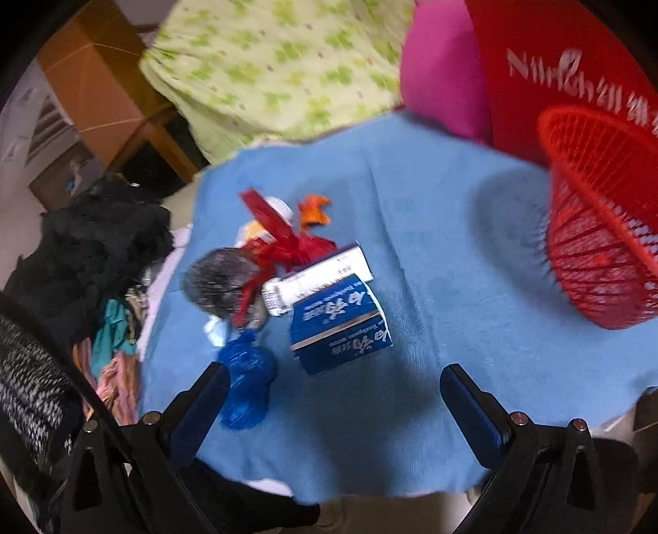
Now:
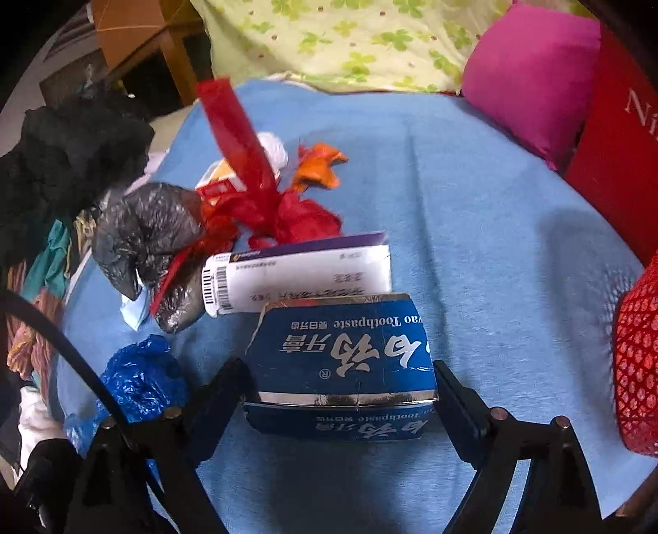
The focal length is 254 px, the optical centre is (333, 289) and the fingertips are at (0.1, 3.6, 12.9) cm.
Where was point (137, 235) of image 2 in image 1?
[216, 282]
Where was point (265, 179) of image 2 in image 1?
[286, 231]
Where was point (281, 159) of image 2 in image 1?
[289, 214]
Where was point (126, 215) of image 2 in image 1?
[203, 272]
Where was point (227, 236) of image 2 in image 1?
[270, 270]
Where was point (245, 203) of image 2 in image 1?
[276, 248]
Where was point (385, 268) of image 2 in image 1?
[362, 259]
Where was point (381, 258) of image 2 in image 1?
[358, 255]
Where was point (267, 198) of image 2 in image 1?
[289, 242]
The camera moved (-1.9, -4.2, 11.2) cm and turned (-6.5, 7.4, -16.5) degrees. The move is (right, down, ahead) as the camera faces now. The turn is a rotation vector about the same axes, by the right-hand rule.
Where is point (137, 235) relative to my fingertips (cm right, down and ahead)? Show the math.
Match in image 1: (216, 282)
Lens distortion: too large to triangulate
Depth ≈ 15.7 cm
Right of the camera ≈ -15.9 cm
Down from the camera ≈ -4.4 cm
From the fingertips = (right, down, depth) − fingertips = (-15.9, -4.4, 15.7) − (0.1, 3.6, 12.9) = (-16.0, -8.0, 2.8) cm
Between the fingers? no
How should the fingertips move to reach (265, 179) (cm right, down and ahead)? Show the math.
Match in image 1: (286, 231)
Lens distortion: small
Without the rotation = (286, 231) rotated by (6.5, -7.4, 16.5) degrees = (273, 181)
Shift in x = 273 − 265 = 8 px, too small to triangulate
Depth ≈ 17.6 cm
Right of the camera ≈ -5.2 cm
Down from the camera ≈ -8.4 cm
From the fingertips = (right, down, depth) − fingertips = (-5.2, -8.4, 17.6) − (0.1, 3.6, 12.9) = (-5.3, -12.0, 4.7) cm
Between the fingers? no
